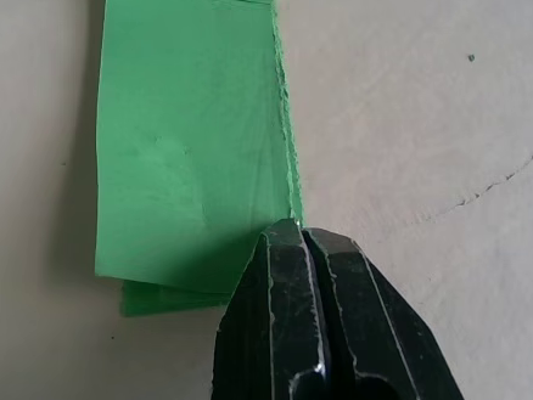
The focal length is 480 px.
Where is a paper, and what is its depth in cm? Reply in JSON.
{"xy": [198, 163], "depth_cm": 10.9}
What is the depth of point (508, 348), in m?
0.108
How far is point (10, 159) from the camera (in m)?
0.106
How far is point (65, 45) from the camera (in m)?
0.117
